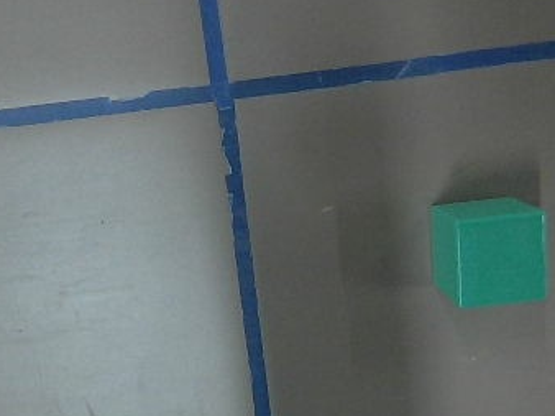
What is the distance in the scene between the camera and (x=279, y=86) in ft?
1.419

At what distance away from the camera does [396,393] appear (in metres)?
0.470

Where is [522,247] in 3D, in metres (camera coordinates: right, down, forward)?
(0.130, 0.021, 0.409)

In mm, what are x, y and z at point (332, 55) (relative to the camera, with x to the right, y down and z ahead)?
(30, -84, 432)

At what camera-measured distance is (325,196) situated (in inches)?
17.52

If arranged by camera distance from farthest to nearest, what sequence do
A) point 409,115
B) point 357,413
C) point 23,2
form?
point 357,413 → point 409,115 → point 23,2

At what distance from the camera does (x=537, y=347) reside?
0.473 meters

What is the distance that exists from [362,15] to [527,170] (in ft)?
0.432

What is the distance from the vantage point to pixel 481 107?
44.4cm

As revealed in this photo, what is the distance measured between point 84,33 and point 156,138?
0.222ft

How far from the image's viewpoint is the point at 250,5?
424mm

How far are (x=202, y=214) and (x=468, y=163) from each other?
15.7 cm

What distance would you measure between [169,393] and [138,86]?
7.23 inches

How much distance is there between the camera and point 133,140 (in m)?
0.430

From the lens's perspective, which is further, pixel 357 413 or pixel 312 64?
pixel 357 413

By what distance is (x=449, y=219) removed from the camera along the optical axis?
1.377 feet

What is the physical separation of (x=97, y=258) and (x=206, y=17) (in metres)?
0.149

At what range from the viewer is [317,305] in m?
0.456

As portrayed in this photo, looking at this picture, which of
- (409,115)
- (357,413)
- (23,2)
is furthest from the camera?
(357,413)

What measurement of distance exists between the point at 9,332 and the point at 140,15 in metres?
0.198

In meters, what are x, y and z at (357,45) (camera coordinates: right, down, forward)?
(0.044, -0.089, 0.432)

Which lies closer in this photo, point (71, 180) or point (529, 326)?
point (71, 180)
